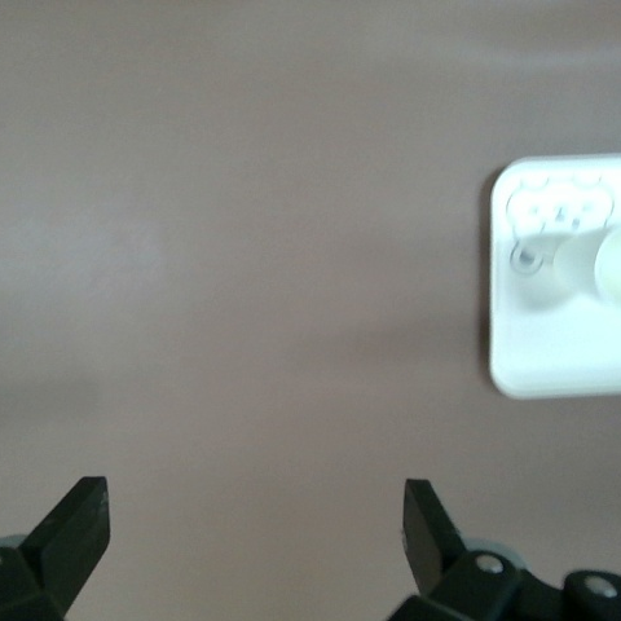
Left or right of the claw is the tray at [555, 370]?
right
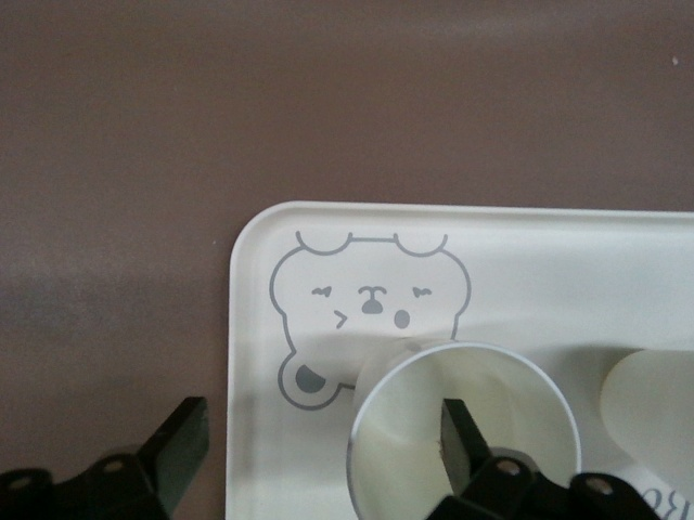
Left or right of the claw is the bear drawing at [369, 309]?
right
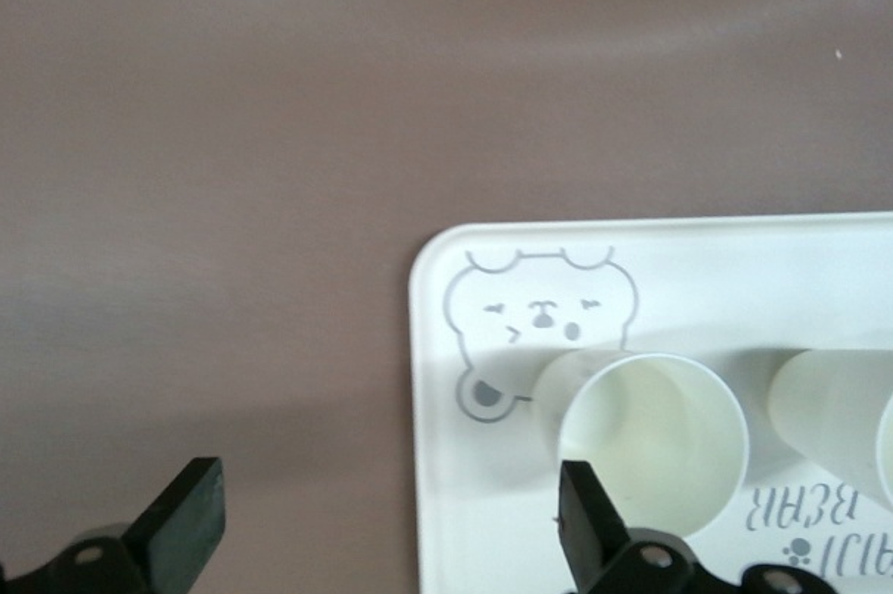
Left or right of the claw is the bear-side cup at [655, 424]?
right
